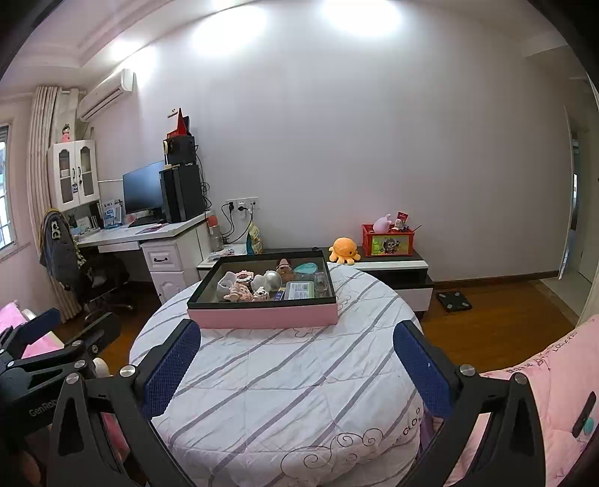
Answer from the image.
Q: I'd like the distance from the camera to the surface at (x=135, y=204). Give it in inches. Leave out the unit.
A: 61.6
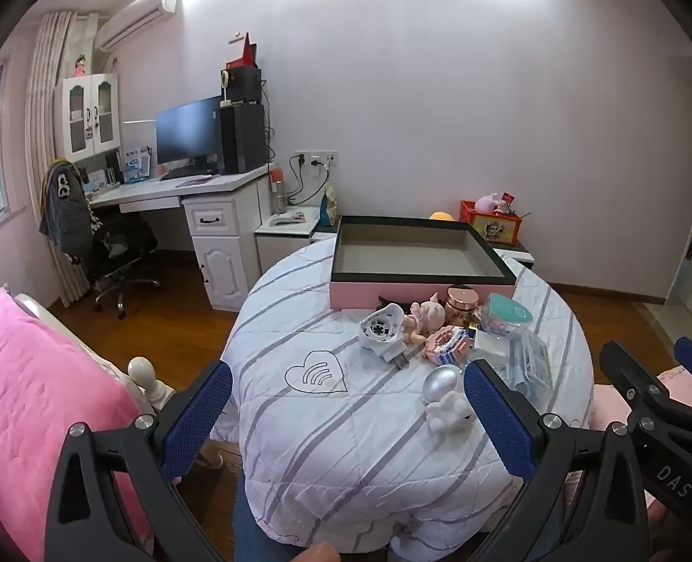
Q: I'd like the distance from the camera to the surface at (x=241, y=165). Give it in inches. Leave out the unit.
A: 49.1
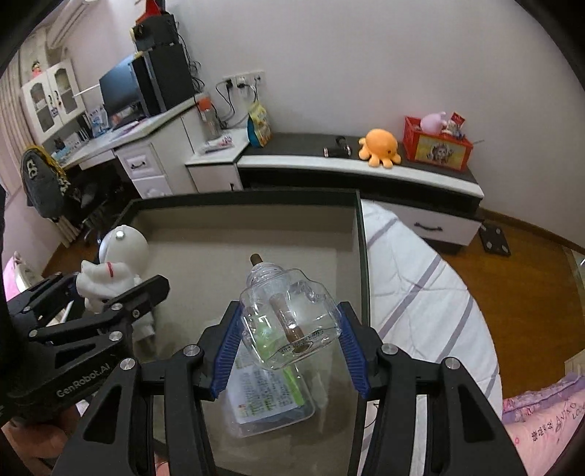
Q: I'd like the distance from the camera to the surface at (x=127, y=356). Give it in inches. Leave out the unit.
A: 2.9
